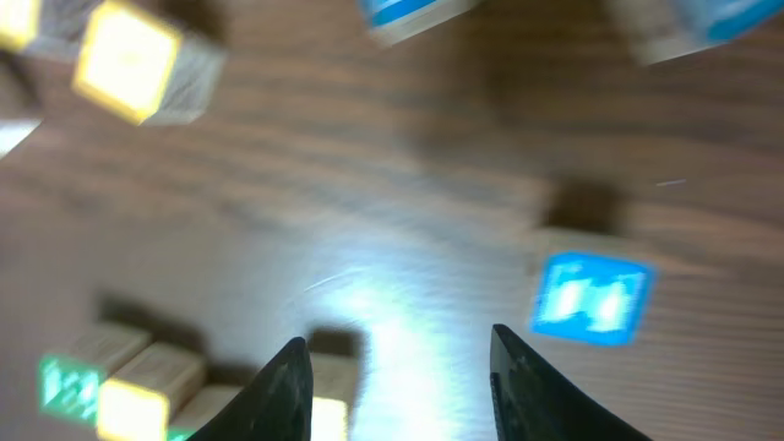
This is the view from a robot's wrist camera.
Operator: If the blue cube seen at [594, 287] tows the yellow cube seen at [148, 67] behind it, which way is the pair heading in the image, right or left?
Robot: right
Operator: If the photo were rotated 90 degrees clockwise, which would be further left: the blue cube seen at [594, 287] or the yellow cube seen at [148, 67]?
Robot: the blue cube
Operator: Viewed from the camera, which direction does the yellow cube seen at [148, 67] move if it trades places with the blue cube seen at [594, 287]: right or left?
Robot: right
